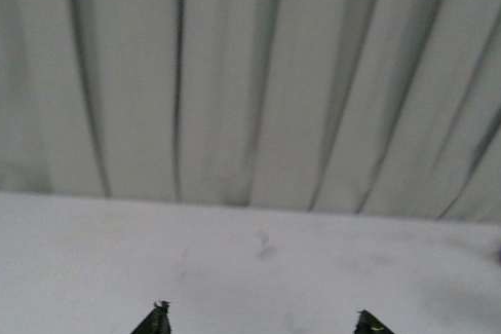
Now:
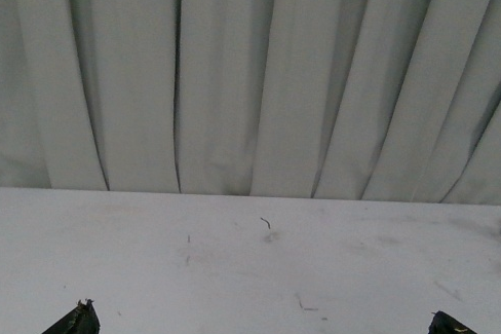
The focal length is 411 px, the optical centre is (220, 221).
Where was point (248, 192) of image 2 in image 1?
[247, 204]
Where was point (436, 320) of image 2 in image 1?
on the gripper
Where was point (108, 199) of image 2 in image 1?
[107, 208]
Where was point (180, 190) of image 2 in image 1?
[179, 200]
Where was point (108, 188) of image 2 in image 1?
[108, 196]
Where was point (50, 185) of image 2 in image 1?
[51, 191]
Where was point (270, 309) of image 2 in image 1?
[261, 330]
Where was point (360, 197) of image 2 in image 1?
[358, 212]
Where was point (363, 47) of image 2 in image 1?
[365, 69]
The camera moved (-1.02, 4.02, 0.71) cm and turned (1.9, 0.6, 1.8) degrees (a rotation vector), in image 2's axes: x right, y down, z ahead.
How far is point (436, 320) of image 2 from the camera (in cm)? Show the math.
Same point in image 1: it moves with the camera, so can't triangulate
Depth ≈ 9.9 cm
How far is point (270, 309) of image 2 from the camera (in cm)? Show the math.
Same point in image 1: (261, 330)
Lens distortion: small
With the camera's turn undone = (261, 330) rotated by (-1.9, -0.6, -1.8) degrees = (261, 343)
Shift in y = 343 - 309 = 34 px
Pixels from centre = 343 - 221 = 122 px
Depth = (focal length * move down - pixels from centre * move ahead) / shift = (411 * 4.02 - 122 * 0.71) / 34 = (1652.22 - 86.62) / 34 = 1565.6 / 34 = 46.0 cm
